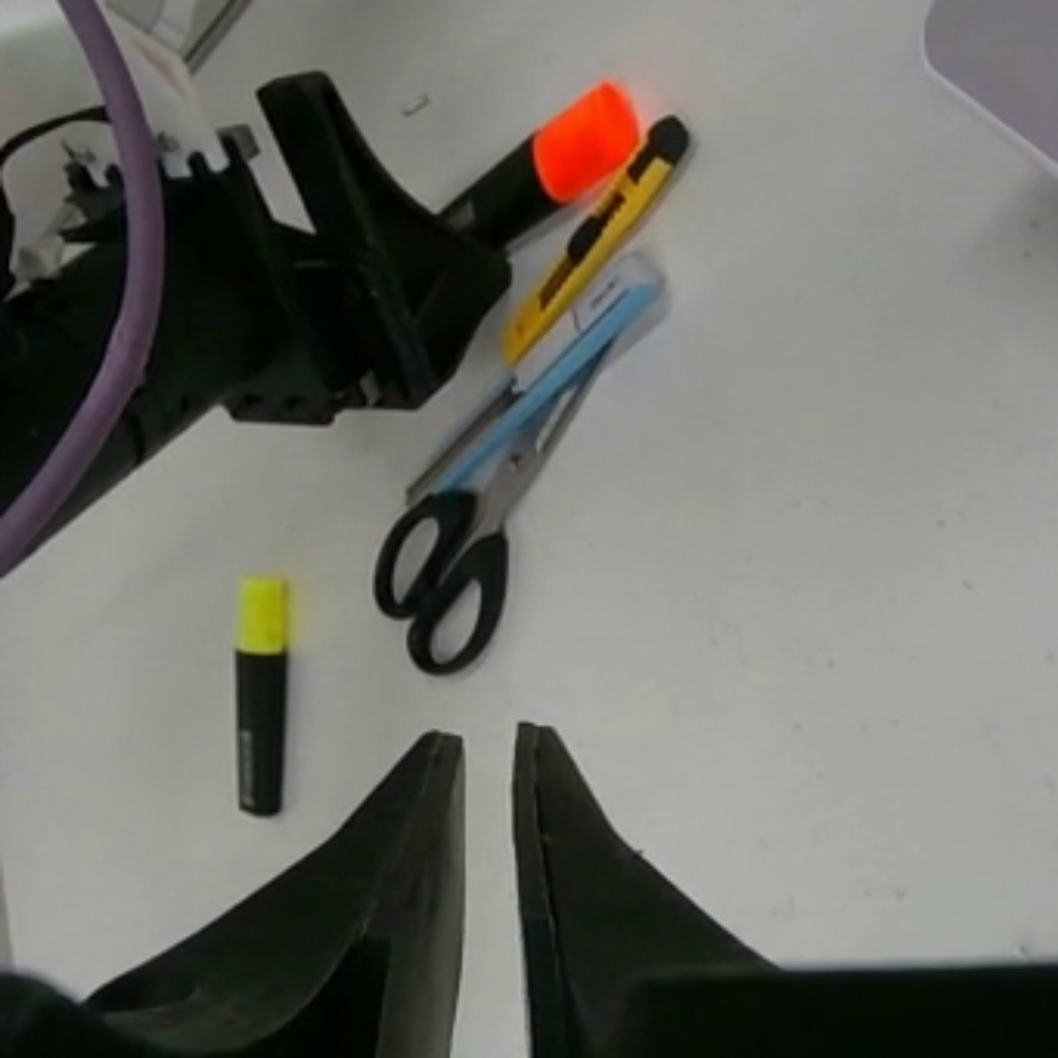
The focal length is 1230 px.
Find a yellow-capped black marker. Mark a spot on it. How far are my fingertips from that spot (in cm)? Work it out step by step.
Where the fingertips would meet: pixel (490, 754), depth ~ 14.9 cm
Yellow-capped black marker: pixel (262, 594), depth ~ 52.9 cm
Ahead = object depth - fingertip depth = 52.9 - 14.9 = 38.0 cm
Right of the fingertips ~ -11.2 cm
Down from the fingertips ~ -2.0 cm
Distance = sqrt(ahead**2 + right**2 + down**2) = sqrt(38.0**2 + (-11.2)**2 + (-2.0)**2) = 39.7 cm
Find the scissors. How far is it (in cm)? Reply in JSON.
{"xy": [470, 556], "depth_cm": 44.1}
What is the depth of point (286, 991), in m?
0.072
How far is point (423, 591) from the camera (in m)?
0.460
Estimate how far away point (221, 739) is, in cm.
57.9
